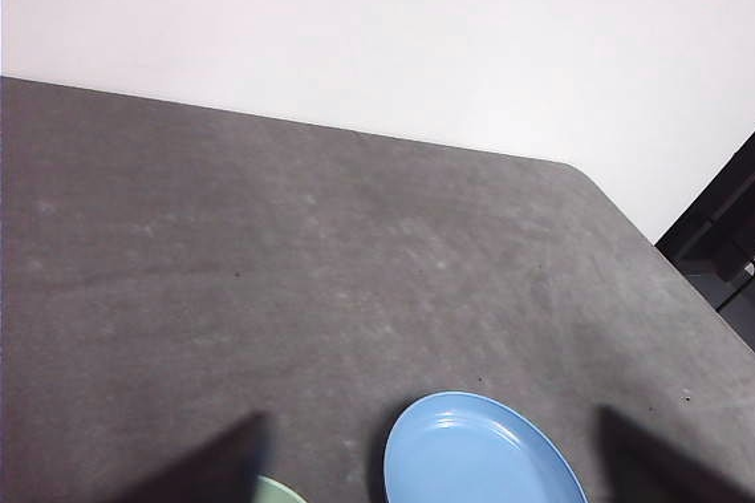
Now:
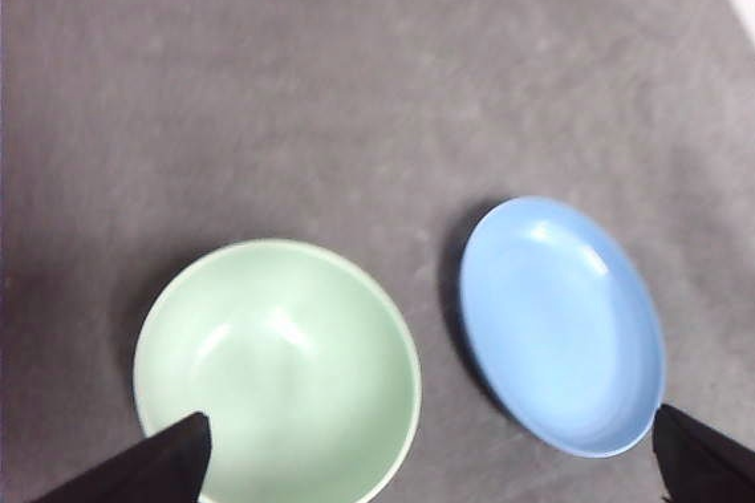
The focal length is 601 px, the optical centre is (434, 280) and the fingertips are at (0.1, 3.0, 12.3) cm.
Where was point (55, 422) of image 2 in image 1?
out of view
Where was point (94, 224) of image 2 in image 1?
[56, 486]
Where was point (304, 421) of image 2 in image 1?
out of view
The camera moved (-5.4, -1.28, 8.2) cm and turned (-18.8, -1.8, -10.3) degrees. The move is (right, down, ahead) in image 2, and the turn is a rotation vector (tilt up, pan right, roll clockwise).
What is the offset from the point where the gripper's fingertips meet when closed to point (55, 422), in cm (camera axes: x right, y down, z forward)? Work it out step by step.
Same point in image 1: out of view, so can't triangulate
Estimated depth ~ 27.3 cm
Right of the camera = (x - centre x) * depth / focal length = (55 - 434) * 27.3 / 601 = -17.2 cm
Down from the camera = (y - centre y) * depth / focal length = (422 - 280) * 27.3 / 601 = 6.5 cm
Offset = (right, down, depth) - fingertips = (-17.2, 6.5, 27.3) - (0.1, 3.0, 12.3) = (-17.3, 3.5, 15.0) cm
Would closing now pinch that exact spot? no
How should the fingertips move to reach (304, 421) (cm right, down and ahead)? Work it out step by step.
Same point in image 1: out of view, so can't triangulate
Estimated depth ~ 32.8 cm
Right of the camera = (x - centre x) * depth / focal length = (304 - 434) * 32.8 / 601 = -7.1 cm
Down from the camera = (y - centre y) * depth / focal length = (421 - 280) * 32.8 / 601 = 7.7 cm
Offset = (right, down, depth) - fingertips = (-7.1, 7.7, 32.8) - (0.1, 3.0, 12.3) = (-7.2, 4.7, 20.5) cm
Would closing now pinch that exact spot? no
